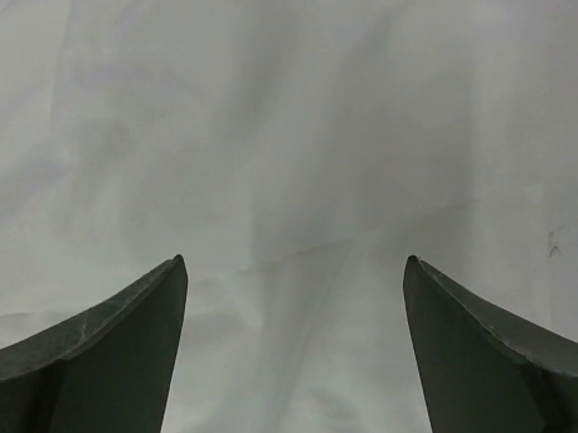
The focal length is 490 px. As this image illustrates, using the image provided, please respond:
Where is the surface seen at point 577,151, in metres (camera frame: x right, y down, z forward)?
(0.105, -0.024, 0.175)

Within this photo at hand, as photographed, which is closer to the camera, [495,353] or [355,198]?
[495,353]

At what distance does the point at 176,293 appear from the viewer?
0.141 metres

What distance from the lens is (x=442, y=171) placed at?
18.4cm

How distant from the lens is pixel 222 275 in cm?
20.4

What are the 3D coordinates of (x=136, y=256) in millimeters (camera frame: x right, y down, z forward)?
(-65, 17, 211)

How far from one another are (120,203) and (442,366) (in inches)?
5.92

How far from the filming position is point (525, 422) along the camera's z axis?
0.234ft

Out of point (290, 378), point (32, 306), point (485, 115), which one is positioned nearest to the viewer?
point (485, 115)

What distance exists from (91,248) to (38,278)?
0.030 meters

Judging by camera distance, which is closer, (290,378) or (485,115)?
(485,115)

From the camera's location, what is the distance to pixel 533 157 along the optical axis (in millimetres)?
178

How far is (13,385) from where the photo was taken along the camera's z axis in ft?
0.208

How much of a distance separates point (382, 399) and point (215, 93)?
0.457ft

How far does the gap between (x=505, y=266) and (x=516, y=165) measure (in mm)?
38

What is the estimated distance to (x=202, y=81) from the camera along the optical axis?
199 millimetres

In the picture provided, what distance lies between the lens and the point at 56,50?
21.1cm

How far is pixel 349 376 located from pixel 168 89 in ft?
0.452

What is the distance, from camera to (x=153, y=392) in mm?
118

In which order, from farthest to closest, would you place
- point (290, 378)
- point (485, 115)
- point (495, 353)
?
point (290, 378)
point (485, 115)
point (495, 353)

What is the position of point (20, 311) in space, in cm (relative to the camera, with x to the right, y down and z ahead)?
(-12.0, 4.3, 22.3)

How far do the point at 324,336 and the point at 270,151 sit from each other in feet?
0.253
